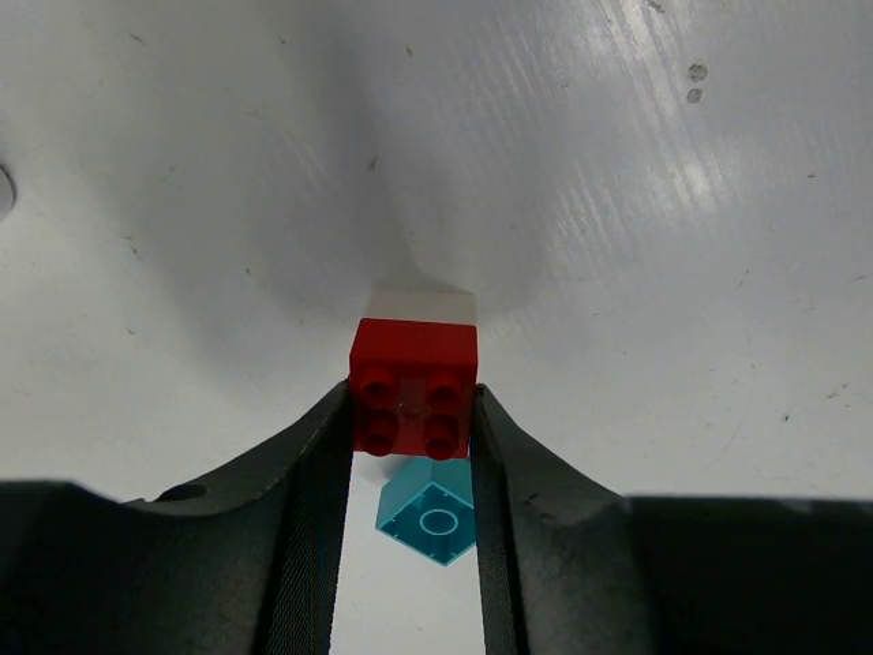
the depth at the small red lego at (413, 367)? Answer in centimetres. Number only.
13.4

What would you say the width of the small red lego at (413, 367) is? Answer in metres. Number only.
0.031

